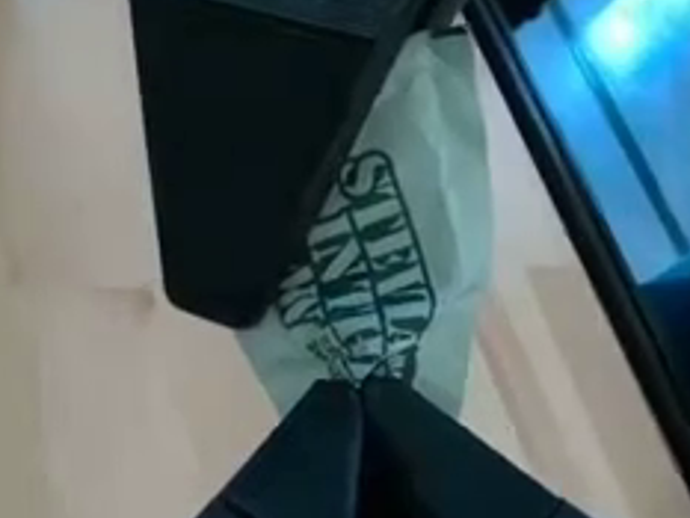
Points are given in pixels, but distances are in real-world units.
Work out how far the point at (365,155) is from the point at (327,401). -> 29 mm
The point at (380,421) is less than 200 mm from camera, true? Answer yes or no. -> yes
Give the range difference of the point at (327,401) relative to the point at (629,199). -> -2330 mm
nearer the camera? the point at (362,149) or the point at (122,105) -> the point at (362,149)
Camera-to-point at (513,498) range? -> 76 mm
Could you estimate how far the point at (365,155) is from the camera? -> 110 mm
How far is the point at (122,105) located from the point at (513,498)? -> 295 mm
